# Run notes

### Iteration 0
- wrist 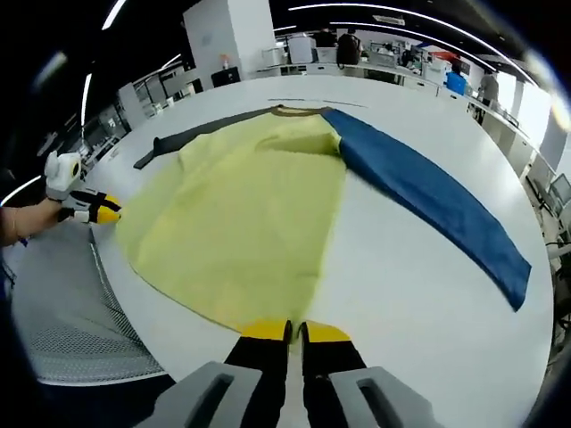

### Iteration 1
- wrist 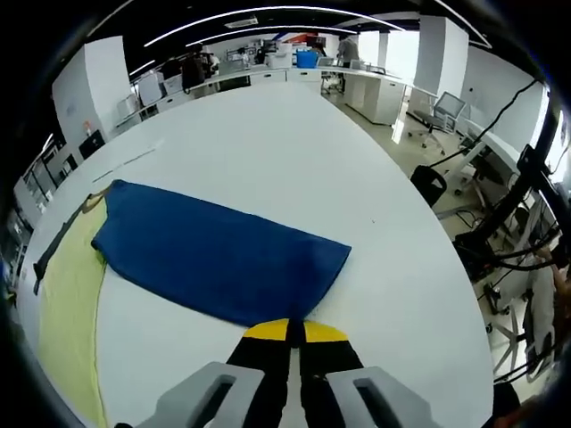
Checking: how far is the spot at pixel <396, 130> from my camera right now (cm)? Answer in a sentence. In camera coordinates, the spot at pixel <396, 130> has a depth of 214.7 cm.
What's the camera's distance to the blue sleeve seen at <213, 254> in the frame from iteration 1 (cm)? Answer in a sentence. The blue sleeve seen at <213, 254> in the frame from iteration 1 sits 16.4 cm from the camera.
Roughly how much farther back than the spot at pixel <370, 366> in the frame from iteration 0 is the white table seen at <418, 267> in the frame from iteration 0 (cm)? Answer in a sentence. Subtracting the depth of the spot at pixel <370, 366> in the frame from iteration 0 from that of the white table seen at <418, 267> in the frame from iteration 0 gives 3.5 cm.
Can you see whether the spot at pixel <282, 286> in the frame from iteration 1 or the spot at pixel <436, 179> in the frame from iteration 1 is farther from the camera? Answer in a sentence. Comparing how far the spot at pixel <282, 286> in the frame from iteration 1 and the spot at pixel <436, 179> in the frame from iteration 1 are from the camera, the farther is the spot at pixel <436, 179> in the frame from iteration 1.
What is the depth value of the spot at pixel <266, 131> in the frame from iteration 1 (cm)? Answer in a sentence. The picture puts the spot at pixel <266, 131> in the frame from iteration 1 at a depth of 31.7 cm.
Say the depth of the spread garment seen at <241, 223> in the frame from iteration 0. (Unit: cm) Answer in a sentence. The spread garment seen at <241, 223> in the frame from iteration 0 is at a depth of 18.1 cm.
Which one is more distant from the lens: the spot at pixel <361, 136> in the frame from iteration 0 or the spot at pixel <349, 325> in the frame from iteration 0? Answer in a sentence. Of the spot at pixel <361, 136> in the frame from iteration 0 and the spot at pixel <349, 325> in the frame from iteration 0, the one sitting further away is the spot at pixel <361, 136> in the frame from iteration 0.
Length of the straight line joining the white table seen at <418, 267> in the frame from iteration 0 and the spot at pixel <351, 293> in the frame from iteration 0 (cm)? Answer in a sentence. A straight line from the white table seen at <418, 267> in the frame from iteration 0 to the spot at pixel <351, 293> in the frame from iteration 0 would be 6.5 cm long.
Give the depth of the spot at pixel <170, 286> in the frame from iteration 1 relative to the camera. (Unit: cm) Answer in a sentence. The z-distance from the camera to the spot at pixel <170, 286> in the frame from iteration 1 is 14.4 cm.
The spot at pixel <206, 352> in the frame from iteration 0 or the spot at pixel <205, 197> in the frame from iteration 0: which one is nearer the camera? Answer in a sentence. Comparing the spot at pixel <206, 352> in the frame from iteration 0 with the spot at pixel <205, 197> in the frame from iteration 0, the nearer to the camera is the spot at pixel <206, 352> in the frame from iteration 0.
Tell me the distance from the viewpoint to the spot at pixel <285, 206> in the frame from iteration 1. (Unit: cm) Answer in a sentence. The estimated depth of the spot at pixel <285, 206> in the frame from iteration 1 from the camera is 19.9 cm.
